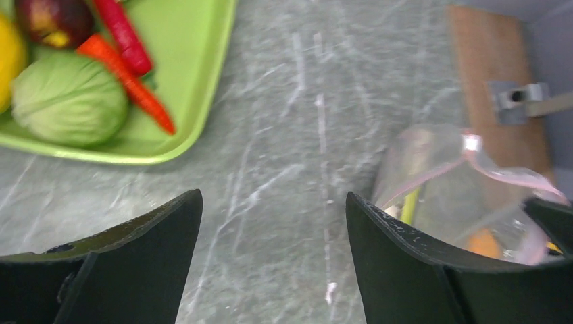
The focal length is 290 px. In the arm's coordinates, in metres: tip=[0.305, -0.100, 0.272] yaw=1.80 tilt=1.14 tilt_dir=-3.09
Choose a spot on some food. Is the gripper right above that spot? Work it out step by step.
Food: at (56, 23)
Going straight down, the gripper lands at: (210, 216)
Gap right in the image ≈ -0.183 m
Gap up in the image ≈ 0.198 m
Image right, in the arm's axes = (cos(yaw), sin(yaw)) = (cos(1.80), sin(1.80)) = (-0.227, 0.974)
Image up, in the arm's axes = (-sin(yaw), cos(yaw)) = (-0.974, -0.227)
Move = gap right × image right + gap up × image up = -0.183 × (-0.227, 0.974) + 0.198 × (-0.974, -0.227) = (-0.151, -0.223) m
Target = tip + move = (0.305, -0.100) + (-0.151, -0.223) = (0.154, -0.323) m
Distance to move = √((-0.151)² + (-0.223)²) = 0.269 m
Lined up (within 0.02 m)? 0.269 ≥ 0.02, so no
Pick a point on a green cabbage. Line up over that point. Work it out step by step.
Green cabbage: at (70, 101)
Going straight down, the gripper lands at: (210, 216)
Gap right in the image ≈ -0.151 m
Gap up in the image ≈ 0.103 m
Image right, in the arm's axes = (cos(yaw), sin(yaw)) = (cos(1.80), sin(1.80)) = (-0.227, 0.974)
Image up, in the arm's axes = (-sin(yaw), cos(yaw)) = (-0.974, -0.227)
Move = gap right × image right + gap up × image up = -0.151 × (-0.227, 0.974) + 0.103 × (-0.974, -0.227) = (-0.066, -0.170) m
Target = tip + move = (0.305, -0.100) + (-0.066, -0.170) = (0.239, -0.270) m
Distance to move = √((-0.066)² + (-0.170)²) = 0.182 m
Lined up before the move (within 0.02 m)? 0.182 ≥ 0.02, so no
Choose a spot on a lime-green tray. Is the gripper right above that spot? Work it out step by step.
Lime-green tray: at (184, 27)
Going straight down, the gripper lands at: (210, 216)
Gap right in the image ≈ -0.056 m
Gap up in the image ≈ 0.266 m
Image right, in the arm's axes = (cos(yaw), sin(yaw)) = (cos(1.80), sin(1.80)) = (-0.227, 0.974)
Image up, in the arm's axes = (-sin(yaw), cos(yaw)) = (-0.974, -0.227)
Move = gap right × image right + gap up × image up = -0.056 × (-0.227, 0.974) + 0.266 × (-0.974, -0.227) = (-0.246, -0.115) m
Target = tip + move = (0.305, -0.100) + (-0.246, -0.115) = (0.059, -0.215) m
Distance to move = √((-0.246)² + (-0.115)²) = 0.272 m
Lined up (within 0.02 m)? 0.272 ≥ 0.02, so no
